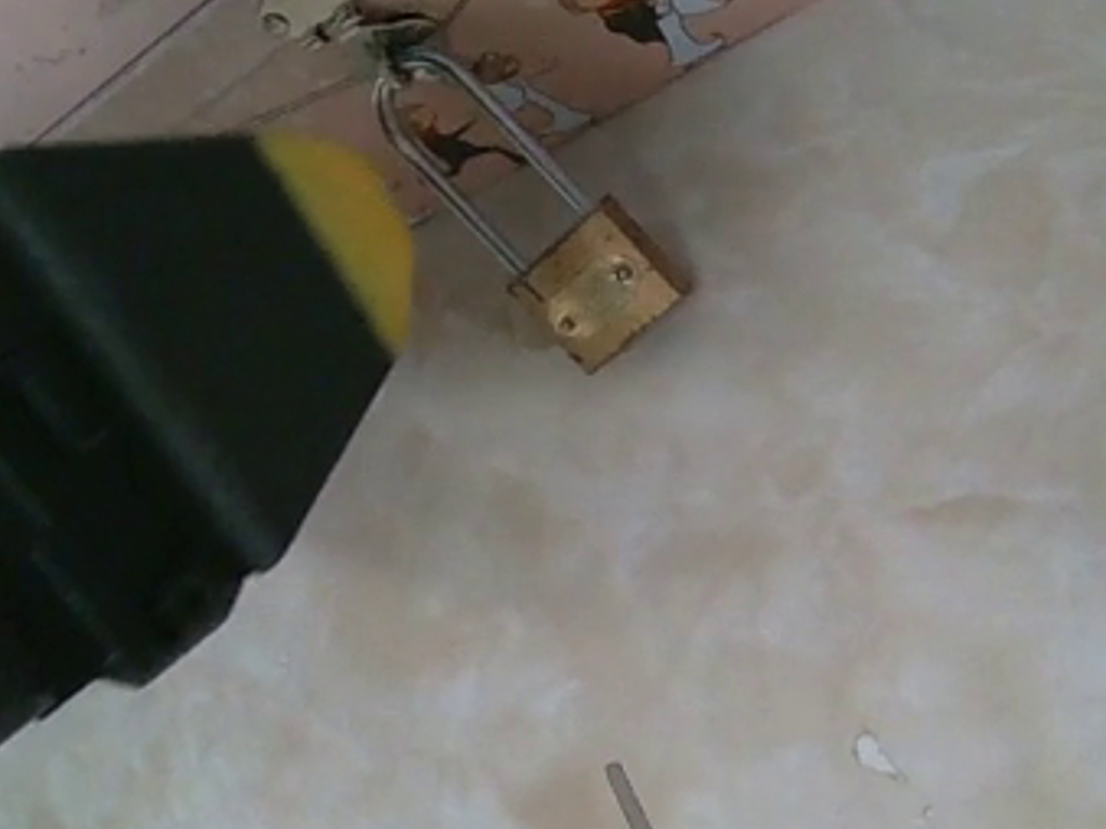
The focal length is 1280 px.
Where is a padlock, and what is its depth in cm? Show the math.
Position in the image: (598, 288)
Edge pixels: (383, 69), (644, 329)
Apparent span = √((644 - 383)² + (329 - 69)²) = 368 px
Real span ≈ 7.3 cm
Depth = focal length × real span / apparent span = 1280 × 7.3 / 368 = 25.4 cm
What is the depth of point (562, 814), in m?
0.28
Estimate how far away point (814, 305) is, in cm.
25.2
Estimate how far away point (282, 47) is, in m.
0.25
